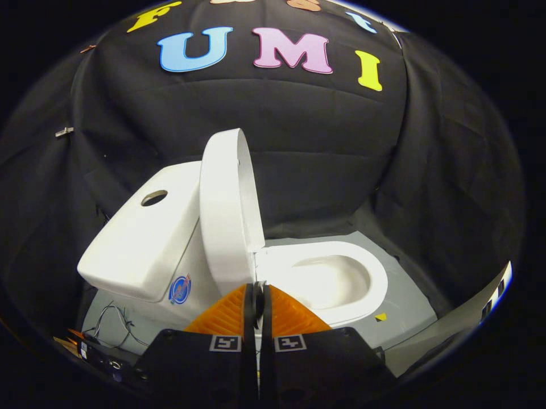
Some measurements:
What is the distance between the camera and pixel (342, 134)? roughly 832 mm
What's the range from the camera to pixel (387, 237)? roughly 1153 mm
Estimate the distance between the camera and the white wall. I can't see the white wall here.
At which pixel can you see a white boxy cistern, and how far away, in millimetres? (147, 239), 178 mm
